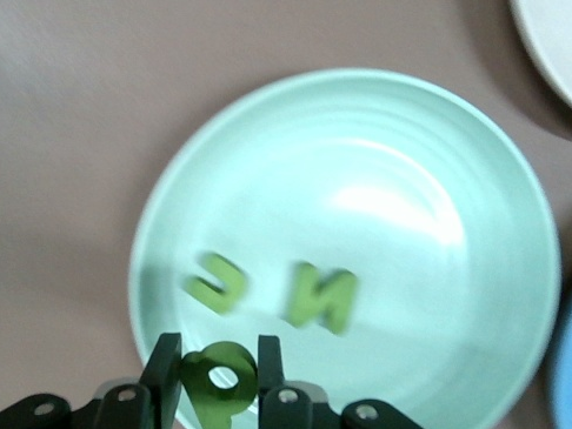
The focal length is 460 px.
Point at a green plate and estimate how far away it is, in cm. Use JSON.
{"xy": [365, 174], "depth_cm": 22.2}
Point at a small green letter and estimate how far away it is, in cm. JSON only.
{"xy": [328, 297], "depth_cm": 22.2}
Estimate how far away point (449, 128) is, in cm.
20.9
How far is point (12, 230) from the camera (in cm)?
22.0
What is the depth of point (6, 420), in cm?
10.5
